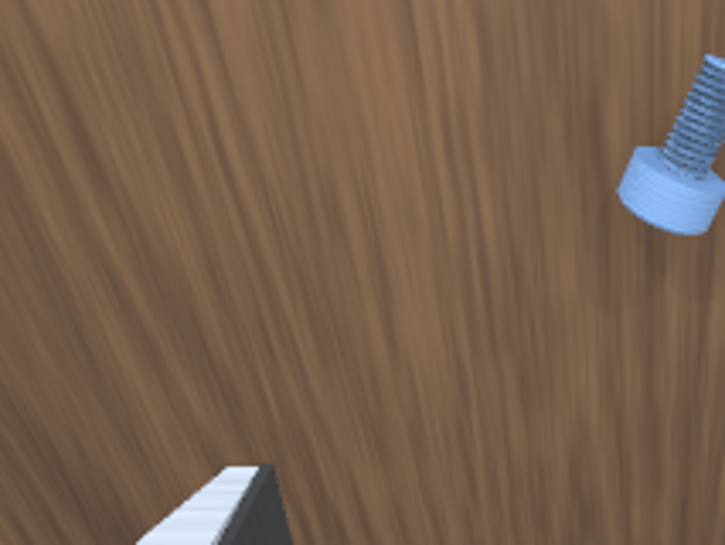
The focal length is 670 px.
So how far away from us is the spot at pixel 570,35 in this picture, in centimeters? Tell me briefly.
It's about 19.1 centimeters away.

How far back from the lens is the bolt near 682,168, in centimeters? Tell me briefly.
17.9 centimeters or so.

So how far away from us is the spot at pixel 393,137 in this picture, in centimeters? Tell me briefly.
Roughly 22.4 centimeters from the viewpoint.

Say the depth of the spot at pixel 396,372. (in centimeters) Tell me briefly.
26.9 centimeters or so.

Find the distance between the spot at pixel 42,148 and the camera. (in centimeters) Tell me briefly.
Around 26.2 centimeters.

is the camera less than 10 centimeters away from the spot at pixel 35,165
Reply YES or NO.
NO

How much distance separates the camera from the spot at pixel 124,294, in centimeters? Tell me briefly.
28.5 centimeters, roughly.

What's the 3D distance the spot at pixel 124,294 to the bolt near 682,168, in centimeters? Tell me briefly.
Roughly 20.7 centimeters in a straight line.

